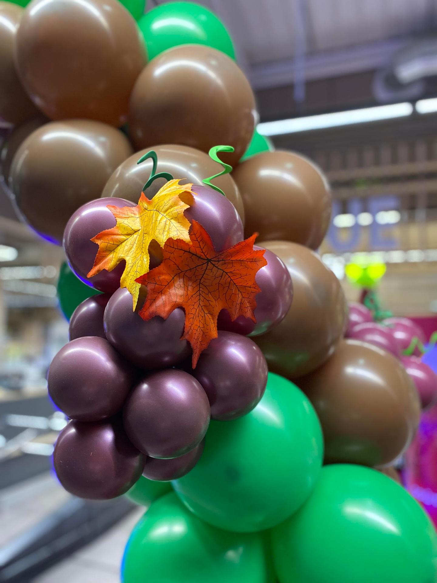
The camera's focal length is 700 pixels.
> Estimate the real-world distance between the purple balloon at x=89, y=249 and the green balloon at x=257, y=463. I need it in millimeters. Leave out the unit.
421
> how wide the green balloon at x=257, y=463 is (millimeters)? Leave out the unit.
247
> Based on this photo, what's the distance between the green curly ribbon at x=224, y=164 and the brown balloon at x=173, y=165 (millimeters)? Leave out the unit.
124
